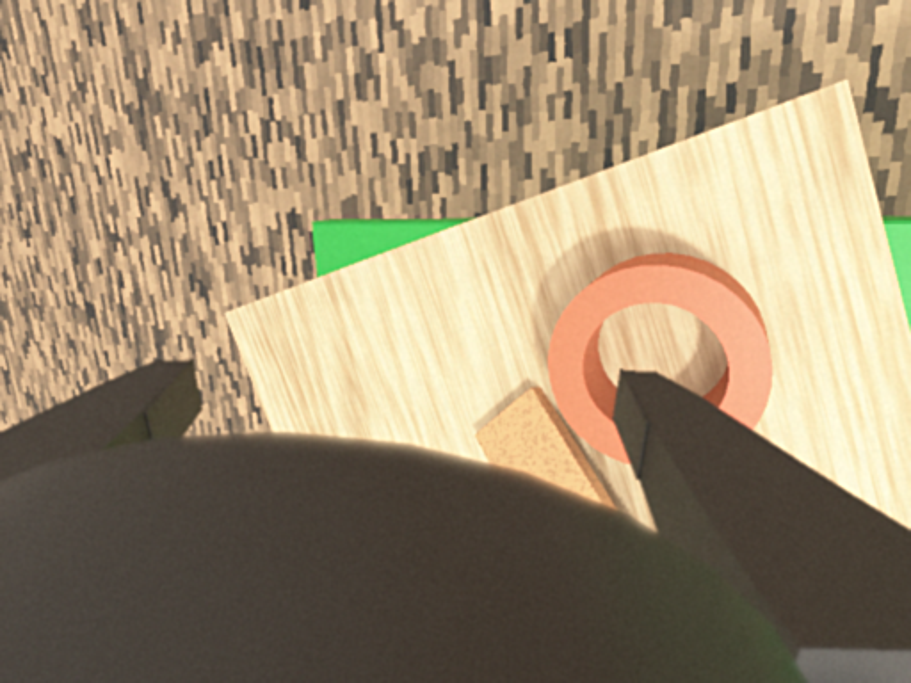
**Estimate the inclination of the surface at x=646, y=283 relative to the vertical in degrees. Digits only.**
90

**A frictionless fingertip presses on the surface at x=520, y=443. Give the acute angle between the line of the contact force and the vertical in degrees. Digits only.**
24

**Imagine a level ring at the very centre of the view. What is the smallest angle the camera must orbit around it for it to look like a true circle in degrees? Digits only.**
28

